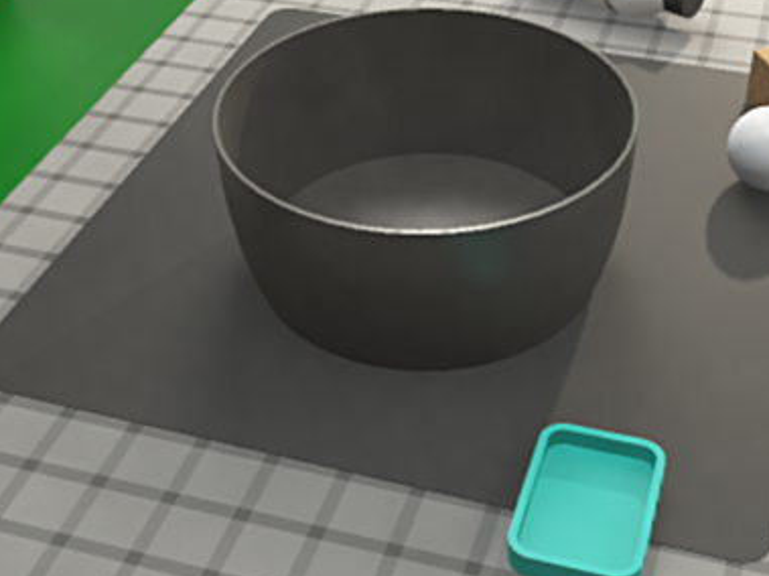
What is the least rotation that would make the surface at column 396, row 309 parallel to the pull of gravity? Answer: 7°
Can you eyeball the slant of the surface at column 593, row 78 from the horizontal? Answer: 89°
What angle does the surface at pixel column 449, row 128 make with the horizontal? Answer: 76°
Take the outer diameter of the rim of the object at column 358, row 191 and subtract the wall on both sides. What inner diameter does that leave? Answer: 7 inches
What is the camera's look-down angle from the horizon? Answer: 40°
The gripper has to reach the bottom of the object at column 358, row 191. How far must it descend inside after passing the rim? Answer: 3 inches
